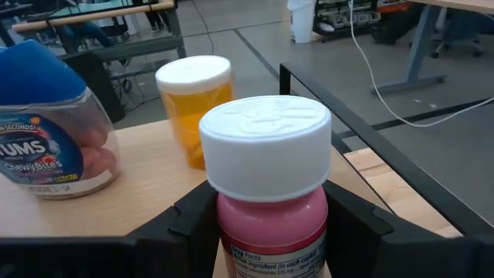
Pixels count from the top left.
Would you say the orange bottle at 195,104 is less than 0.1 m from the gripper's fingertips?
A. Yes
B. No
A.
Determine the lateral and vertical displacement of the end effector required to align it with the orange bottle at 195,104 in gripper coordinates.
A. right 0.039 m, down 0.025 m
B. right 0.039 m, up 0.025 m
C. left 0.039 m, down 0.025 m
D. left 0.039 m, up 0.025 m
D.
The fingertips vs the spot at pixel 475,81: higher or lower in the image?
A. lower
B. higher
A.
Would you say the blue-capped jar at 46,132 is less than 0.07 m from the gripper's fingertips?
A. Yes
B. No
B.
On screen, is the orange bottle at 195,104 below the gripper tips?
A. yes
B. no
B.
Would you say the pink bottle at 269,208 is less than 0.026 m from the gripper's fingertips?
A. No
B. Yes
A.
